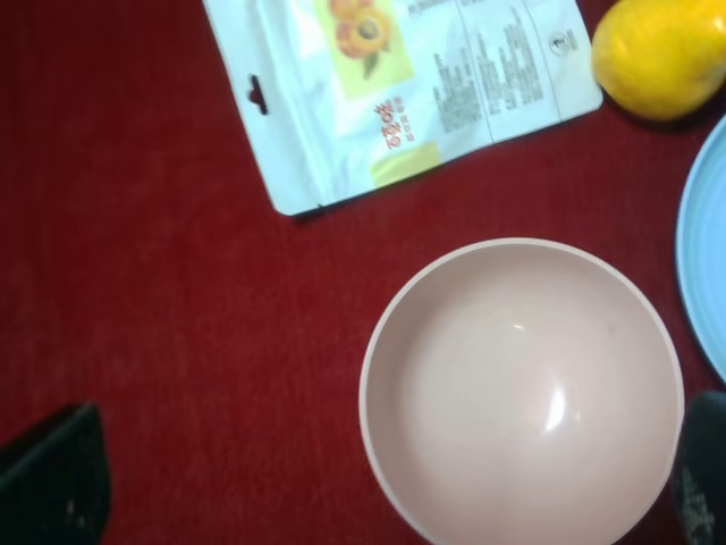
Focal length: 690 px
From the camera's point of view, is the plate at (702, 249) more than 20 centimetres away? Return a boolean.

true

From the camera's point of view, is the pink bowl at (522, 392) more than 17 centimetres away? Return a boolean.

true

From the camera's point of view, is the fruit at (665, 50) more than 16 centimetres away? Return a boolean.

true

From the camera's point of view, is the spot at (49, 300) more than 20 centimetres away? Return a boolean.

true

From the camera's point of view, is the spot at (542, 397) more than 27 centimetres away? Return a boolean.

true

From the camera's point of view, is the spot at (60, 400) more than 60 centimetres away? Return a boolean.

false

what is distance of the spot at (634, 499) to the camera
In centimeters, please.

31.9 centimetres

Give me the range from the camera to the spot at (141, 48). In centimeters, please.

39.3 centimetres

